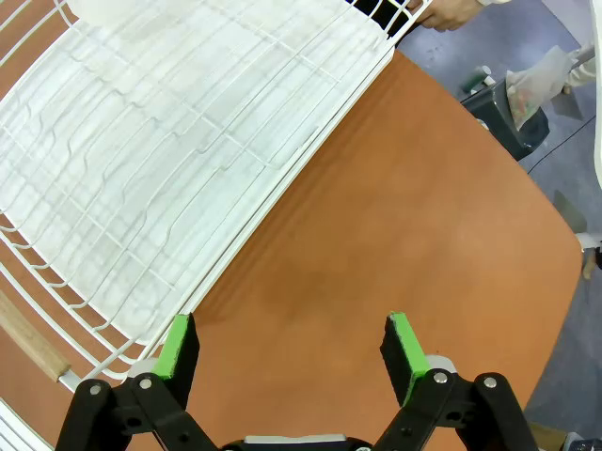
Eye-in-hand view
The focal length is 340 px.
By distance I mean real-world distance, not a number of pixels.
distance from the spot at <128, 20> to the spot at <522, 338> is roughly 578 millimetres
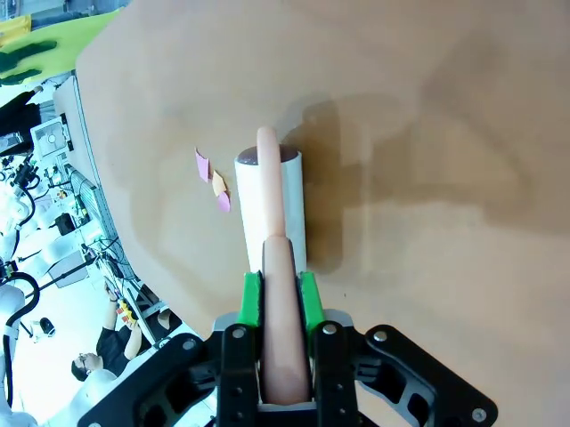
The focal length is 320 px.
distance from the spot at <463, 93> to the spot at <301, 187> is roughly 117 millimetres
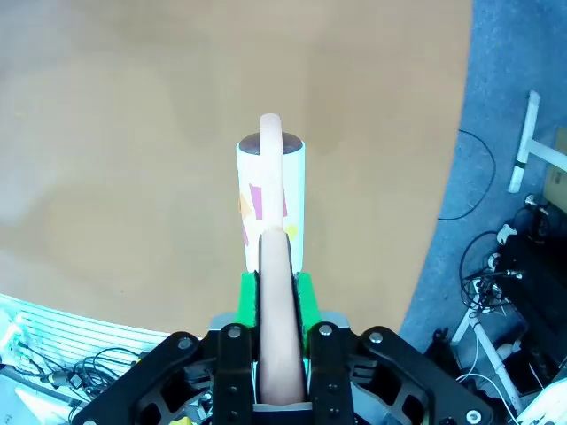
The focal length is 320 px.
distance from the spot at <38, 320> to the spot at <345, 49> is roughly 835 millimetres
